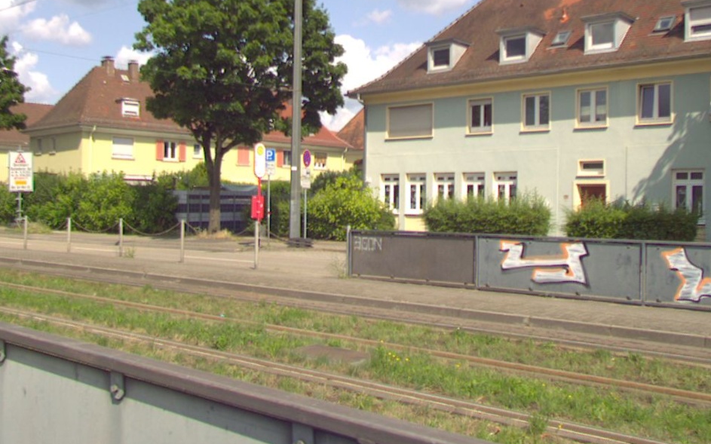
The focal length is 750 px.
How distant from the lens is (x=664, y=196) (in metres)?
25.4

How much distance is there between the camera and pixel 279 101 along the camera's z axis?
30.4 meters

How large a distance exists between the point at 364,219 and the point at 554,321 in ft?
64.8

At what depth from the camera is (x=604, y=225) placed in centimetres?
2292

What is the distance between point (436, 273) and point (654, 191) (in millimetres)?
15758

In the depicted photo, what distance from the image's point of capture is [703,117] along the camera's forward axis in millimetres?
24544

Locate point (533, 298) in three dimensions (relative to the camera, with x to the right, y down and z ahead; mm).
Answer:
(2654, 1096, 11422)

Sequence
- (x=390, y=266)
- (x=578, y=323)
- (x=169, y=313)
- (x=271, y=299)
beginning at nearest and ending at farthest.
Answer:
(x=578, y=323) → (x=169, y=313) → (x=271, y=299) → (x=390, y=266)

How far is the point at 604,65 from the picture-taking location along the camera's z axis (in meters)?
26.5

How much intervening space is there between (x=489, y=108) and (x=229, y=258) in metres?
11.8

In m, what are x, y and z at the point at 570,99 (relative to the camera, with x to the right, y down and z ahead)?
(7.77, -4.34, 27.42)

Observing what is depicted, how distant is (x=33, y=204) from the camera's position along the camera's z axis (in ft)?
135

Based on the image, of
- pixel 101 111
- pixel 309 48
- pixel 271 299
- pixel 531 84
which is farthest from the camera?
pixel 101 111

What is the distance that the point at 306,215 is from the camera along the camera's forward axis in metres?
30.5

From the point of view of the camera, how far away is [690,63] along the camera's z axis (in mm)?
24299

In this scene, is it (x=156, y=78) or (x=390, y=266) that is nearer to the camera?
(x=390, y=266)

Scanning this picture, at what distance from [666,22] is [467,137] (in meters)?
8.21

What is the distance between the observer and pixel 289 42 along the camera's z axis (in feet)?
93.0

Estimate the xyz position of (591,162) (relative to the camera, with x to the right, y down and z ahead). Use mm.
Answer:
(8350, -2069, 26937)

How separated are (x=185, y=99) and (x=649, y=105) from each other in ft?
55.0

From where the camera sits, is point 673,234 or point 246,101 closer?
point 673,234

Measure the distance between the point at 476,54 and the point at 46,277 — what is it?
21.0 meters

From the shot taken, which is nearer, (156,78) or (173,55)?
(173,55)
